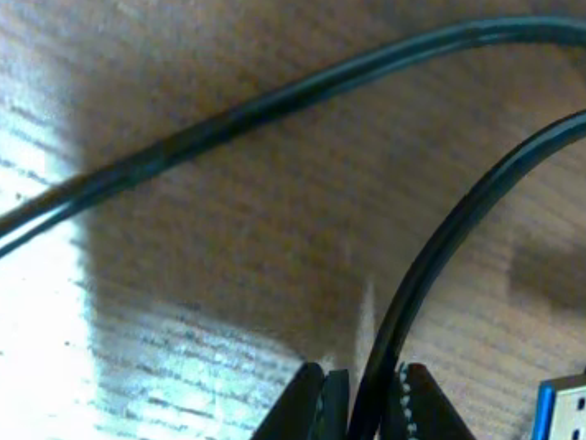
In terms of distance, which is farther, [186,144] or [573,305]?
[573,305]

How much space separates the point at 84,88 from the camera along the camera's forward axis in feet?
0.283

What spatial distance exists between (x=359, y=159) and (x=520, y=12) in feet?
0.128

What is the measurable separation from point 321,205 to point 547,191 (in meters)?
0.046

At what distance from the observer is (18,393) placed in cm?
10.0

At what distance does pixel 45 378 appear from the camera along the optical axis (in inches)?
3.94

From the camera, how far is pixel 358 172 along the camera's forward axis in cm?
9.5

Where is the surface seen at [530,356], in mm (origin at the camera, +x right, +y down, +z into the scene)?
(52, 30, 112)

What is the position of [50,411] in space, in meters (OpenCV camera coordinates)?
(-0.043, 0.034, 0.102)

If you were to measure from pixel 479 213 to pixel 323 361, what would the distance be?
0.042 m

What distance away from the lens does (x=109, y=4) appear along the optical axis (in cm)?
8.3

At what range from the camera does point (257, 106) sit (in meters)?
0.088

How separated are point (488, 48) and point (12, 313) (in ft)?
0.306

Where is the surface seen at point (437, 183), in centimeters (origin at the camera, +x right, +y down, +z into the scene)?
(2.7, -0.7, 9.7)

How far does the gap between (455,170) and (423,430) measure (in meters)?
0.048

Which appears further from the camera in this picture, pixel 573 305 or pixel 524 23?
pixel 573 305

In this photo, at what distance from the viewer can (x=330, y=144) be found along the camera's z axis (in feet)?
0.304

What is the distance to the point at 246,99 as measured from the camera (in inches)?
3.51

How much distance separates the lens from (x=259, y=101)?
0.088m

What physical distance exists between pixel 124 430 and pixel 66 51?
0.068m

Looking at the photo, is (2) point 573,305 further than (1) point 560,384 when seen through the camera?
Yes
